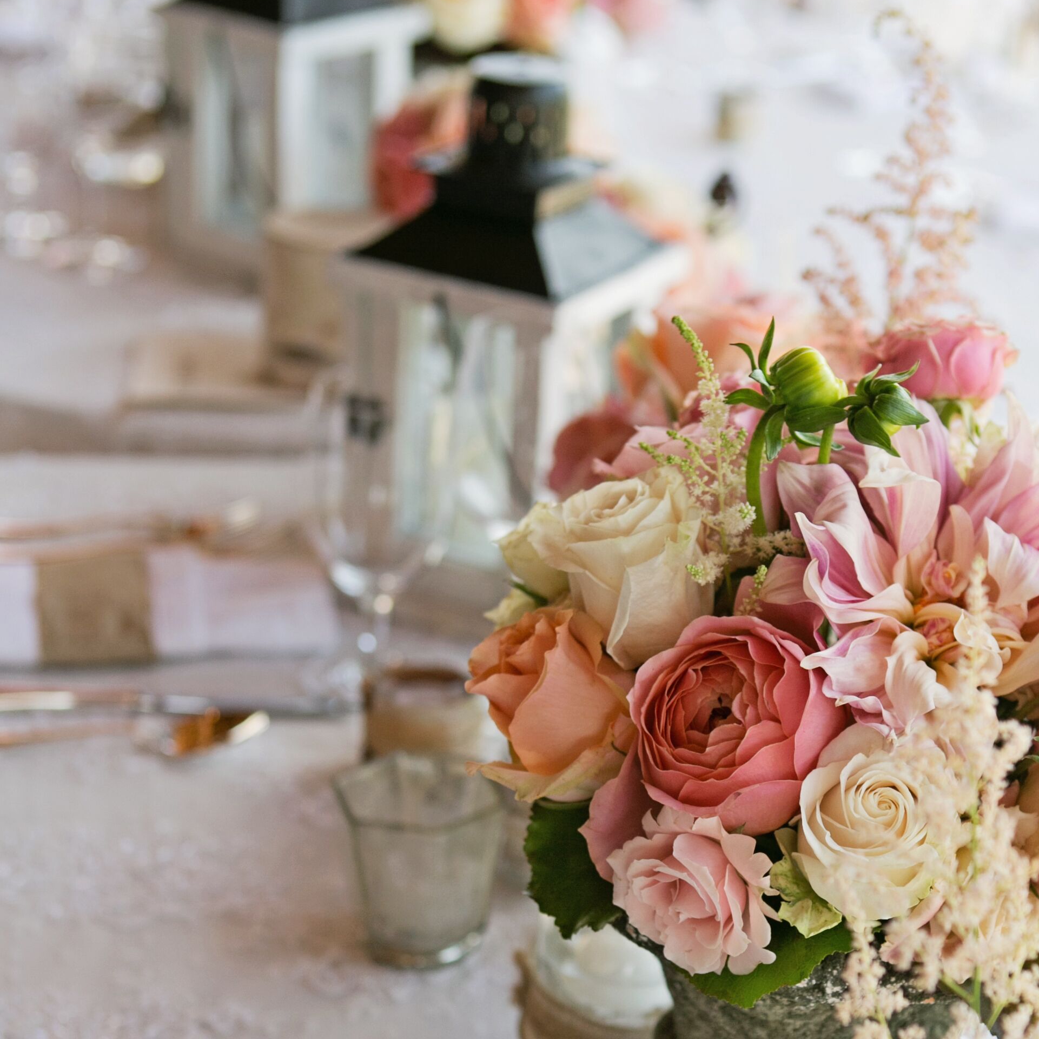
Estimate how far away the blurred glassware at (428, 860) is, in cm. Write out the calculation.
Opposite edges: (417, 753), (417, 968)
Actual size: about 12.9 cm
Size in pixels = 968 - 753 = 215 px
Focal length: about 1830 px
Distance from the camera = focal length * actual size / size in pixels = 1830 * 12.9 / 215 = 109.8 cm
